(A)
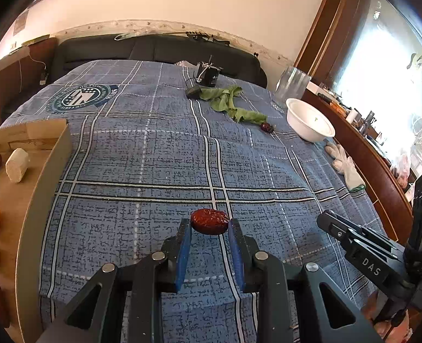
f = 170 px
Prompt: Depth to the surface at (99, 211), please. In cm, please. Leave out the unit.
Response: 11.8

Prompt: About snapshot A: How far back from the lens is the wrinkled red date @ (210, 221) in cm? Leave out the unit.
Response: 12.3

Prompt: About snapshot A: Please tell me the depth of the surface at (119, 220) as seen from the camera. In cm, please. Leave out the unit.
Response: 11.9

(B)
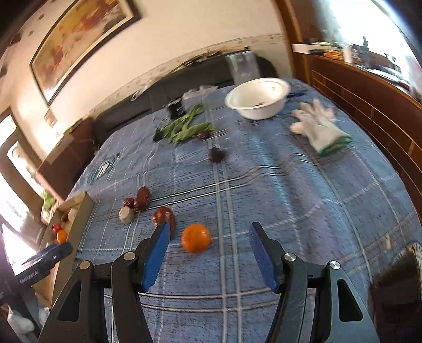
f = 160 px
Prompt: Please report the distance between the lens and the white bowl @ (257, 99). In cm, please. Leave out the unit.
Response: 36.2

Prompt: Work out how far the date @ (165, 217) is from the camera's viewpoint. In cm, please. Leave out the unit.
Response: 20.8

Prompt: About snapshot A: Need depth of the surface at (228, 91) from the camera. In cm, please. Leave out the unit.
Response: 39.3

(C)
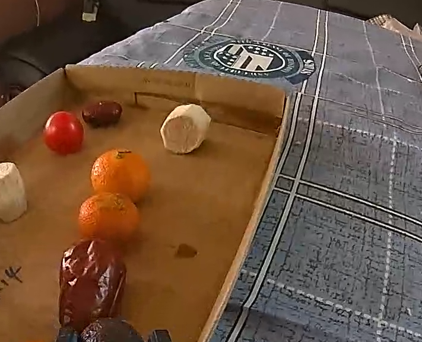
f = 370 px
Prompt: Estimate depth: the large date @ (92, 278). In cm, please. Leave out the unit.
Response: 14.6

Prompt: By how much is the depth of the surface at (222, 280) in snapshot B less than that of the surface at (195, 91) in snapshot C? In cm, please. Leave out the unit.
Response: 14.5

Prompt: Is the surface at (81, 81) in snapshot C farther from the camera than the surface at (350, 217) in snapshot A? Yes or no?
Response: yes

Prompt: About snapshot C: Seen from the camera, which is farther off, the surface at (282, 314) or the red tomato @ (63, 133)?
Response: red tomato @ (63, 133)

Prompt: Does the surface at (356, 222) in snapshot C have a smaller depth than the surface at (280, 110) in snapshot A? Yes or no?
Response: yes

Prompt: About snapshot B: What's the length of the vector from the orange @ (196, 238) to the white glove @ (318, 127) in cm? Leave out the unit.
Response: 25.9

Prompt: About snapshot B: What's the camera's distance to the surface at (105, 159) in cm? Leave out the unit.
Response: 51.9

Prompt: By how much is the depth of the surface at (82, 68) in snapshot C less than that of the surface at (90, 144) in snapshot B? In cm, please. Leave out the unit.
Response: 114.8

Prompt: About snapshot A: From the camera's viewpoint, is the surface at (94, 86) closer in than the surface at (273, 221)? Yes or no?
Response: no

